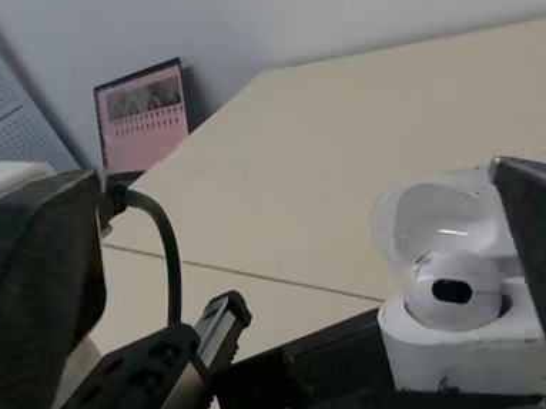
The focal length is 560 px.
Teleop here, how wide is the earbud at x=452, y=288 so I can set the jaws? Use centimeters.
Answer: About 1.9 centimetres.
